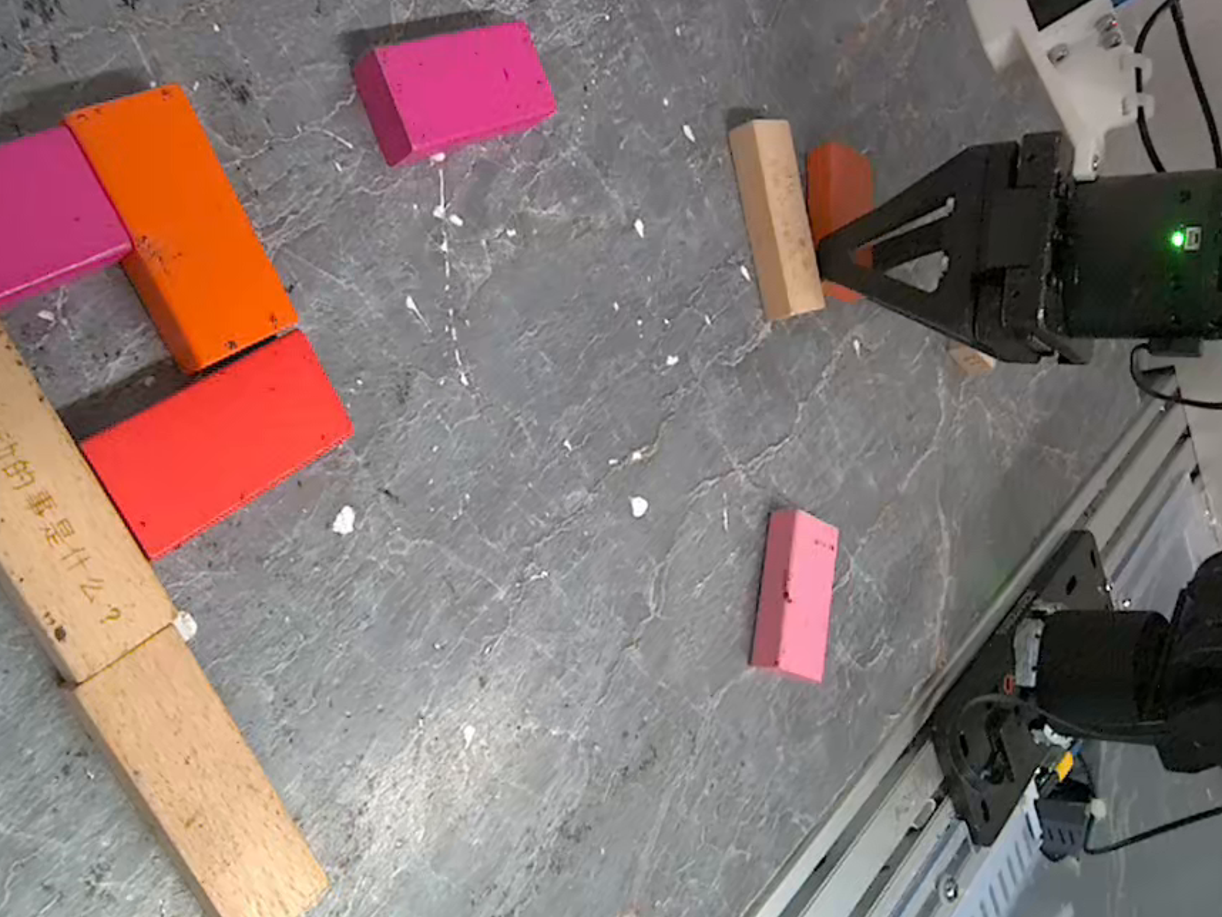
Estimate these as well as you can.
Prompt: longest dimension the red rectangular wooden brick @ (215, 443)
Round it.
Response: Roughly 6 cm at its longest.

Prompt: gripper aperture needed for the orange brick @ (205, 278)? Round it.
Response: Maybe 3 cm.

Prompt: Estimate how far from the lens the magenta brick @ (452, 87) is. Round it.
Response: That's 28 cm.

